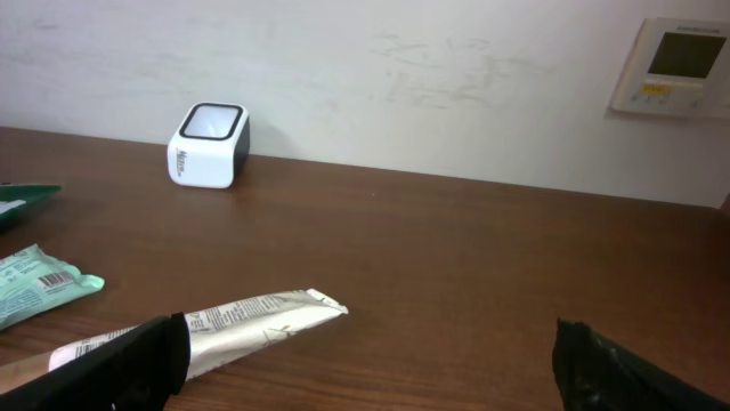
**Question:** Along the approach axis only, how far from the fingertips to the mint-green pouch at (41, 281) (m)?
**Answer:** About 0.174 m.

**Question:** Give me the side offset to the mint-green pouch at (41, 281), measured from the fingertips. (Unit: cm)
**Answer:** 26.4 cm left.

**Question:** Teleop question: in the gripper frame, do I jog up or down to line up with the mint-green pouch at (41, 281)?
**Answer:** Down.

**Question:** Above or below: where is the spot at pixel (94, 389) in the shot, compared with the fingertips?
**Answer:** Below.

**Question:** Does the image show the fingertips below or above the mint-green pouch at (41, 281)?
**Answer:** Below.

